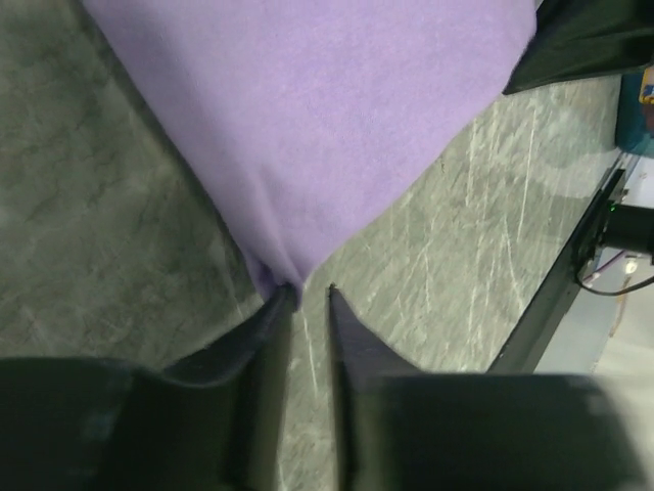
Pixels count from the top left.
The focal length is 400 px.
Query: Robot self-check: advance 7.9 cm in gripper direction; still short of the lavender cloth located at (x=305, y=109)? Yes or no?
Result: No
